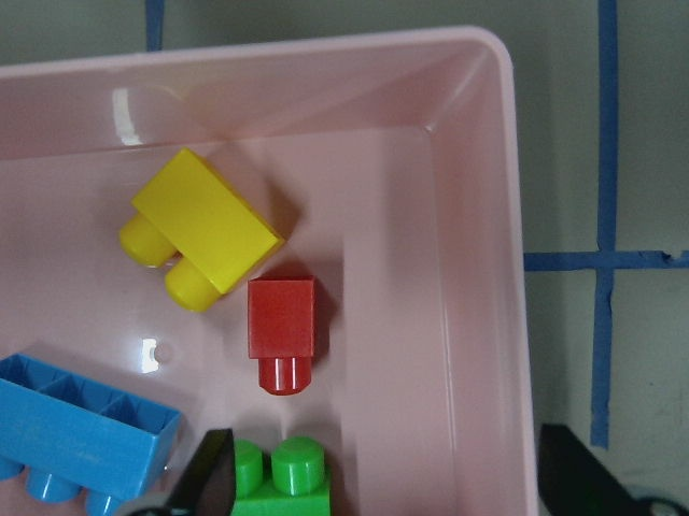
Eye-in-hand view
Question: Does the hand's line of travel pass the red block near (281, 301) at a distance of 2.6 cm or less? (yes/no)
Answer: no

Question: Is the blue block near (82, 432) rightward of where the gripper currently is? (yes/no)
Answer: no

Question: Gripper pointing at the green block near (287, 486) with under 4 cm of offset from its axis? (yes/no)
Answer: no

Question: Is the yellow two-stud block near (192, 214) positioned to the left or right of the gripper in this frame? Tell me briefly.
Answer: left

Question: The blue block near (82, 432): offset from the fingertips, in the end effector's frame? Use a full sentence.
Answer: It's 14.0 cm left, 3.3 cm down and 7.7 cm forward in the gripper's frame.

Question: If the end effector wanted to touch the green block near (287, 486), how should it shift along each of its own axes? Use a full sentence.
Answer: Move the gripper 4.1 cm left, 6.2 cm down and 8.0 cm forward.

